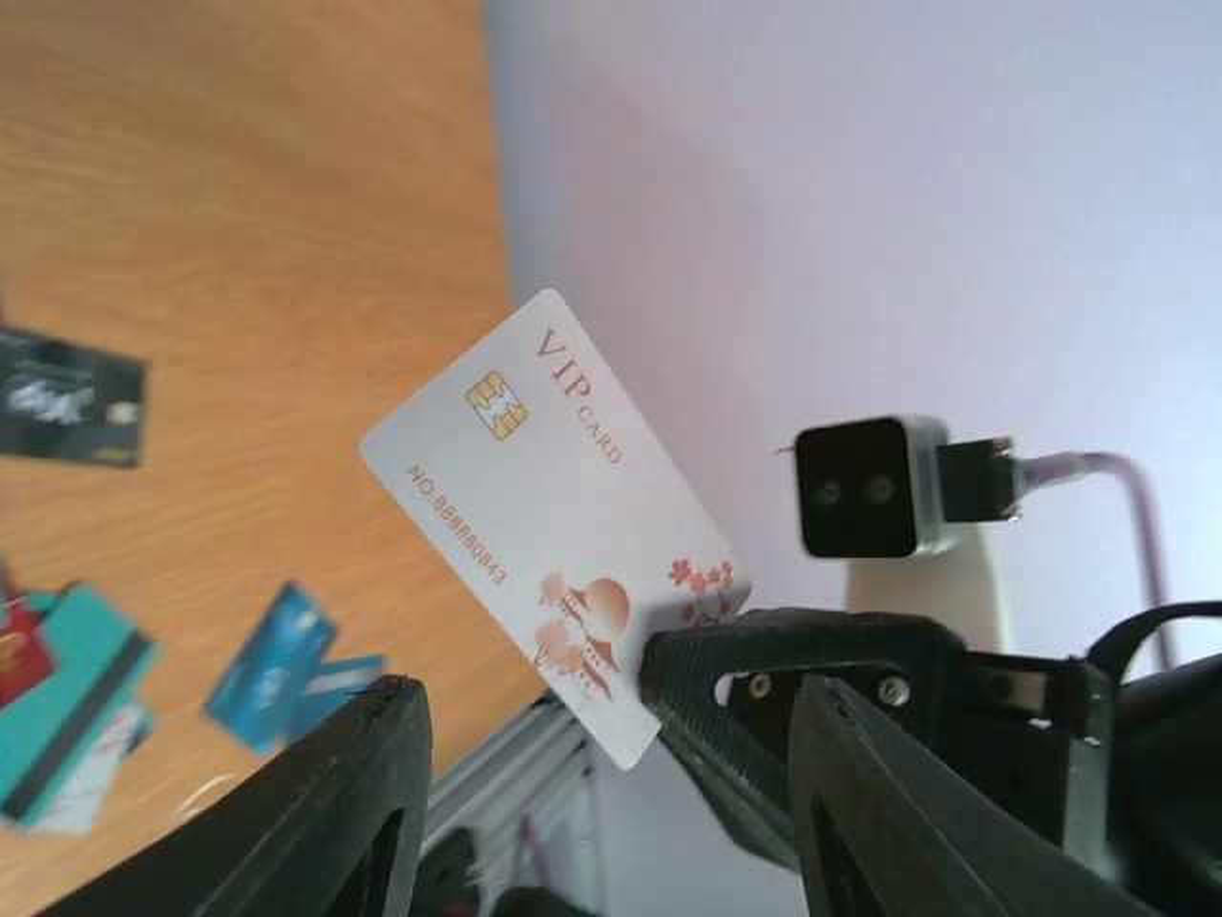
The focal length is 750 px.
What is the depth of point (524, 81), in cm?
71.0
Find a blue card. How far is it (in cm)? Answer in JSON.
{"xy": [256, 696], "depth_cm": 40.9}
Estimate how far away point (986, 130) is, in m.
0.571
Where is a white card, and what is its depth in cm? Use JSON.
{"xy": [524, 459], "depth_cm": 14.3}
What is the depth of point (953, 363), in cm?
59.6
